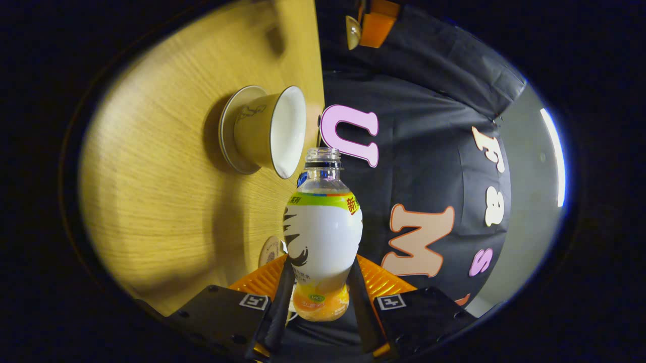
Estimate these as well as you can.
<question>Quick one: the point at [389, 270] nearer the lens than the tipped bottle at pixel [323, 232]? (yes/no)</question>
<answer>No.</answer>
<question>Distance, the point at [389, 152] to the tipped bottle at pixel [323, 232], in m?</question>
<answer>They're about 0.673 metres apart.</answer>
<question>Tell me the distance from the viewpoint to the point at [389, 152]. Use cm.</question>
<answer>Depth: 66.2 centimetres.</answer>
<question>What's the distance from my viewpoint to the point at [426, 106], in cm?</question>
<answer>About 69.2 centimetres from the camera.</answer>
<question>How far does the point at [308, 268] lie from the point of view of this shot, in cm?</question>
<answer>The camera is 9.7 centimetres from the point at [308, 268].</answer>
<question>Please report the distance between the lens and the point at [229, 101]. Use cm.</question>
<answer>Around 8.0 centimetres.</answer>
